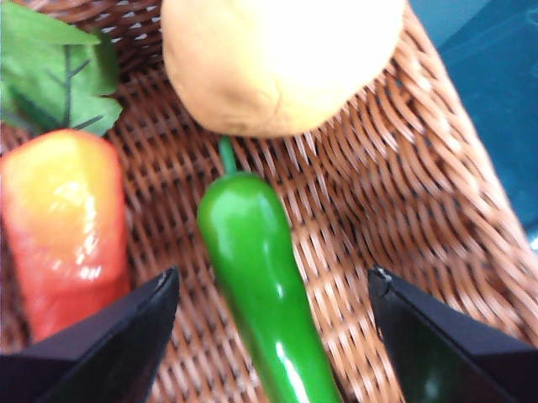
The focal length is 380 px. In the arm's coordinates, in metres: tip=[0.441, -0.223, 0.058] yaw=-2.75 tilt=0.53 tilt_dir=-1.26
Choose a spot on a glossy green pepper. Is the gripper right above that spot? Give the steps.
Glossy green pepper: pixel (256, 281)
Spot straight below the gripper: (274, 278)
Gap right in the image ≈ -0.006 m
Gap up in the image ≈ -0.002 m
Image right, in the arm's axes = (cos(yaw), sin(yaw)) = (cos(-2.75), sin(-2.75)) = (-0.924, -0.382)
Image up, in the arm's axes = (-sin(yaw), cos(yaw)) = (0.382, -0.924)
Move = gap right × image right + gap up × image up = -0.006 × (-0.924, -0.382) + (-0.002) × (0.382, -0.924) = (0.005, 0.004) m
Target = tip + move = (0.441, -0.223) + (0.005, 0.004) = (0.446, -0.219) m
Length of the move = √(0.005² + 0.004²) = 0.006 m
Lined up (within 0.02 m)? 0.006 < 0.02, so yes
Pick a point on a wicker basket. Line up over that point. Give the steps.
Wicker basket: pixel (395, 211)
Spot straight below the gripper: (274, 278)
Gap right in the image ≈ 0.047 m
Gap up in the image ≈ 0.025 m
Image right, in the arm's axes = (cos(yaw), sin(yaw)) = (cos(-2.75), sin(-2.75)) = (-0.924, -0.382)
Image up, in the arm's axes = (-sin(yaw), cos(yaw)) = (0.382, -0.924)
Move = gap right × image right + gap up × image up = 0.047 × (-0.924, -0.382) + 0.025 × (0.382, -0.924) = (-0.034, -0.041) m
Target = tip + move = (0.441, -0.223) + (-0.034, -0.041) = (0.407, -0.264) m
Length of the move = √((-0.034)² + (-0.041)²) = 0.053 m
Lined up to begin with (within 0.02 m)? 0.053 ≥ 0.02, so no
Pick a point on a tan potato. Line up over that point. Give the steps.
Tan potato: pixel (277, 59)
Spot straight below the gripper: (274, 278)
Gap right in the image ≈ 0.000 m
Gap up in the image ≈ 0.061 m
Image right, in the arm's axes = (cos(yaw), sin(yaw)) = (cos(-2.75), sin(-2.75)) = (-0.924, -0.382)
Image up, in the arm's axes = (-sin(yaw), cos(yaw)) = (0.382, -0.924)
Move = gap right × image right + gap up × image up = 0.000 × (-0.924, -0.382) + 0.061 × (0.382, -0.924) = (0.023, -0.056) m
Target = tip + move = (0.441, -0.223) + (0.023, -0.056) = (0.464, -0.279) m
Length of the move = √(0.023² + (-0.056)²) = 0.061 m
Lined up to begin with (within 0.02 m)? 0.061 ≥ 0.02, so no
